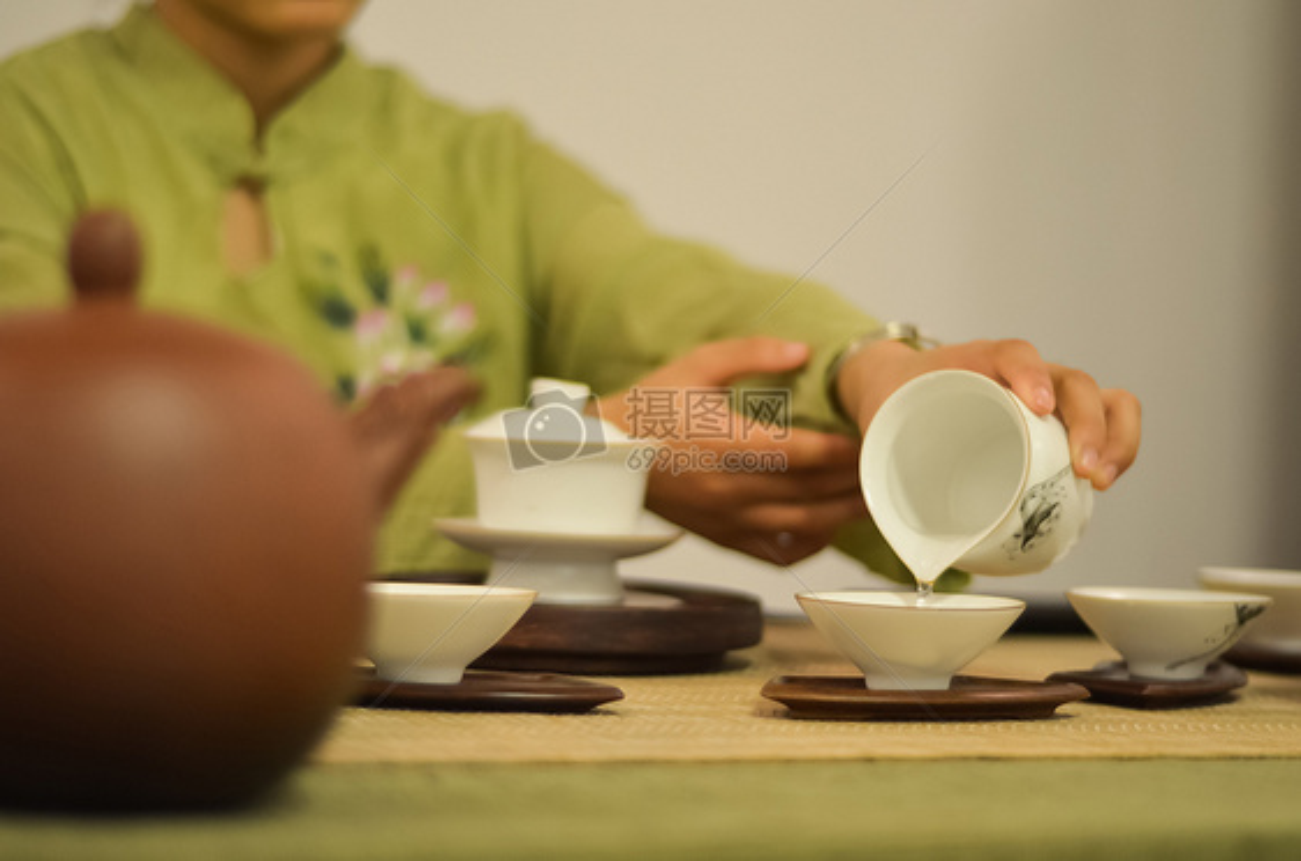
Q: Is point [350, 184] less than 200 centimeters out from the lens?
A: Yep
Q: the camera and the white ceramic pitcher less than 50 centimeters apart?
A: Nope
Q: Depth to the round wooden coaster at [920, 700], please.
A: 73.0 centimeters
